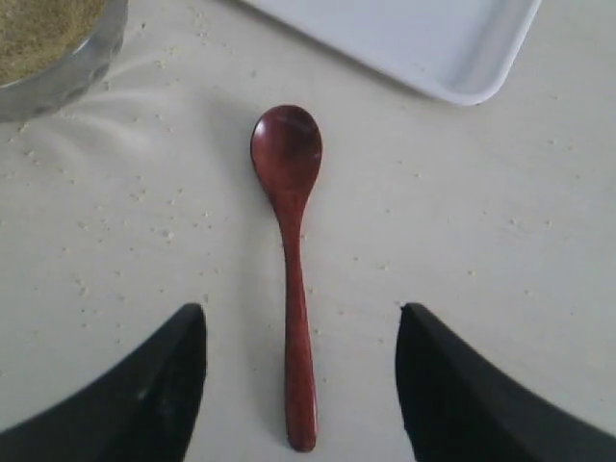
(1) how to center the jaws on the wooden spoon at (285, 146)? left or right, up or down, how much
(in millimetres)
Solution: left: 9 millimetres, then up: 12 millimetres
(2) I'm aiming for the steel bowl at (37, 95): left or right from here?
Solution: left
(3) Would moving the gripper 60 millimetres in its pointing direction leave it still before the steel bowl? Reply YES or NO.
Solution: YES
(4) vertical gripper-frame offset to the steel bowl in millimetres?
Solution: up: 44 millimetres
